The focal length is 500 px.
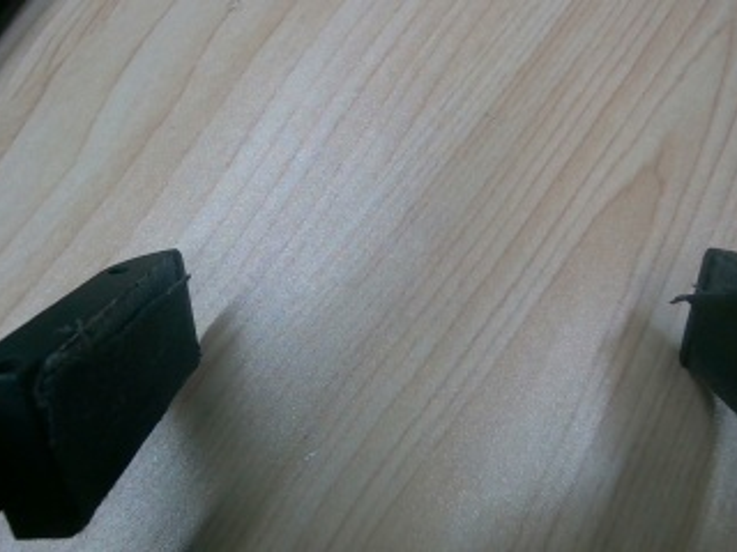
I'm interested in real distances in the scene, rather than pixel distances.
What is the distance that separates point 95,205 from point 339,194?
0.175 feet

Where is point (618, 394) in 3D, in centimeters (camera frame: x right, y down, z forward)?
(4.7, 2.2, 9.1)

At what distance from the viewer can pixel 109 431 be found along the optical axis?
6.4cm

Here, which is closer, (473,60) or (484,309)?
(484,309)

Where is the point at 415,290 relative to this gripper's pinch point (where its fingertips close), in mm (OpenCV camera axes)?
(-8, 1, -9)

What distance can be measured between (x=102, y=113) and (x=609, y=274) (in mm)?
122

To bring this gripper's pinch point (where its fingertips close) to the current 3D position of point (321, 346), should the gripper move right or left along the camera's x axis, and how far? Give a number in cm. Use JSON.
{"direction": "left", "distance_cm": 2.7}

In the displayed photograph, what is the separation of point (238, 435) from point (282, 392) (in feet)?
0.035

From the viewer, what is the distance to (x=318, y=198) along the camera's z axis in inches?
4.36

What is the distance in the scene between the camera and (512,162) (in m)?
0.112

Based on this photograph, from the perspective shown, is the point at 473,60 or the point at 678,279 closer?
the point at 678,279

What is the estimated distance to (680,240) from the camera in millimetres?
102

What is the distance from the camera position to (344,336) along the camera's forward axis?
0.324 ft

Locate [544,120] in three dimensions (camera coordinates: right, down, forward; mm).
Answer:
(42, -37, 116)

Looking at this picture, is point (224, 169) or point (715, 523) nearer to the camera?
point (715, 523)

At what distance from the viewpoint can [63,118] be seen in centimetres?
12.4

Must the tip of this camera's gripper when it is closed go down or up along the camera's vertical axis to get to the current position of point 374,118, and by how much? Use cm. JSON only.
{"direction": "up", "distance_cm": 3.9}

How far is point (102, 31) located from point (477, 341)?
12.4 centimetres

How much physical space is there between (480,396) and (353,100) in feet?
0.246

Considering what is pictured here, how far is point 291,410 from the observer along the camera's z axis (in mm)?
94

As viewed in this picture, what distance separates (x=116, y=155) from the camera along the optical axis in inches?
4.66

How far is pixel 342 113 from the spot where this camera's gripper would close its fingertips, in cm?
4.8

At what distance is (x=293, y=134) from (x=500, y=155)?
0.158ft

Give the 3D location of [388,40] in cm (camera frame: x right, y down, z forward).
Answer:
(0.5, -6.1, 12.8)

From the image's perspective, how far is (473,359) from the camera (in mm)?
95
